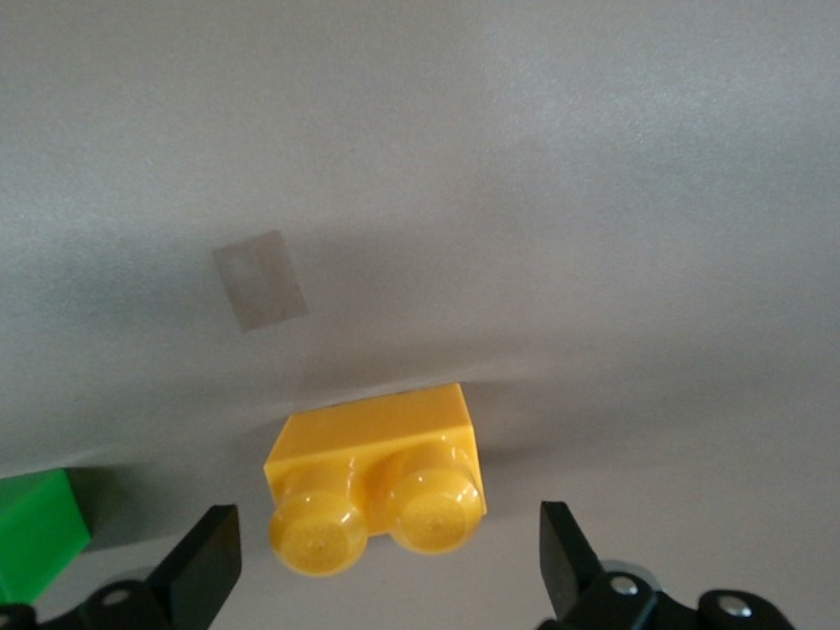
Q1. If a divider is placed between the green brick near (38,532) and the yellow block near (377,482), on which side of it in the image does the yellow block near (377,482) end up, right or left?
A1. right

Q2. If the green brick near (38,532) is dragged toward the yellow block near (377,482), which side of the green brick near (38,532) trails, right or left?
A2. left

